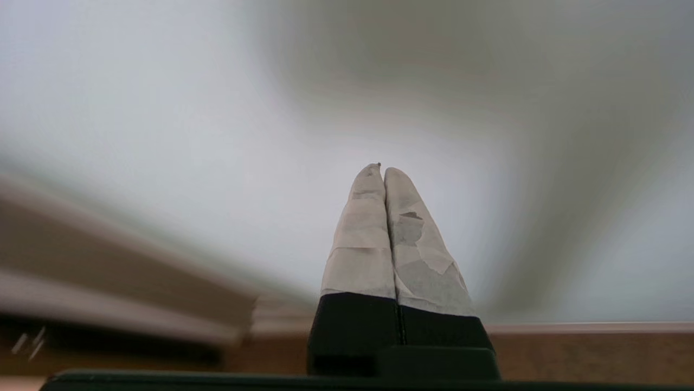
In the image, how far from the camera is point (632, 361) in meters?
0.77

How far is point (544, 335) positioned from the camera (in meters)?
0.84

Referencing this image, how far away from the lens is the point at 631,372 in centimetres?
75.7

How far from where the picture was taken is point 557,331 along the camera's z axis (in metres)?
0.83

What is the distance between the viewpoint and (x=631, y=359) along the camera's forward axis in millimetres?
774

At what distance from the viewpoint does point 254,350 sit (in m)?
1.01

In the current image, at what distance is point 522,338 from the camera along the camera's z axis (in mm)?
832

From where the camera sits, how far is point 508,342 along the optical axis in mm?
843

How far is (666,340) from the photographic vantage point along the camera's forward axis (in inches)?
30.49
